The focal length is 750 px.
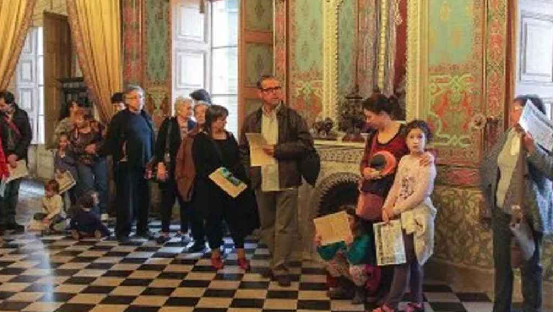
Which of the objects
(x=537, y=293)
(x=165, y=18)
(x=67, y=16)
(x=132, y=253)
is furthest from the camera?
(x=67, y=16)

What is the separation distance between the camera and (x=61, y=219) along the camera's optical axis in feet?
28.0

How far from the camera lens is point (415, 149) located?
4.98m

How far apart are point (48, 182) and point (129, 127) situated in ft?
4.56

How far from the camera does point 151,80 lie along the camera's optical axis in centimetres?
965

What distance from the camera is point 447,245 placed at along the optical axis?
612cm

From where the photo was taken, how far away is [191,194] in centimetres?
703

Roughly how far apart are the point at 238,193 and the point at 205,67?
377 cm

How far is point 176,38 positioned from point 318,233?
186 inches

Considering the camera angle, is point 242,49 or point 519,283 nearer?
point 519,283

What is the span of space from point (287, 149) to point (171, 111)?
12.6 ft

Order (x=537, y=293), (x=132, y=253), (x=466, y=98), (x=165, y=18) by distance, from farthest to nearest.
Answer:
(x=165, y=18)
(x=132, y=253)
(x=466, y=98)
(x=537, y=293)

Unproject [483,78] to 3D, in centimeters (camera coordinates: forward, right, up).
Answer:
(574, 159, 59)

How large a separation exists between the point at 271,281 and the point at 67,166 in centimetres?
320

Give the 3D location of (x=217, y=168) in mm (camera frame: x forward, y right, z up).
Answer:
(6377, -502, -104)

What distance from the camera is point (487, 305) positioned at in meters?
5.48

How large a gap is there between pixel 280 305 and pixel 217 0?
518 centimetres

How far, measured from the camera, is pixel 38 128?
1349 centimetres

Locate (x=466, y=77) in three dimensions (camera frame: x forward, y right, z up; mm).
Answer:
(5893, 1498, 618)

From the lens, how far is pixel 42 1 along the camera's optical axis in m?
12.4

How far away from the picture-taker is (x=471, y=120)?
229 inches

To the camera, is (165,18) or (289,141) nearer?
(289,141)

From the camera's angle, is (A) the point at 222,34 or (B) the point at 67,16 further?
(B) the point at 67,16
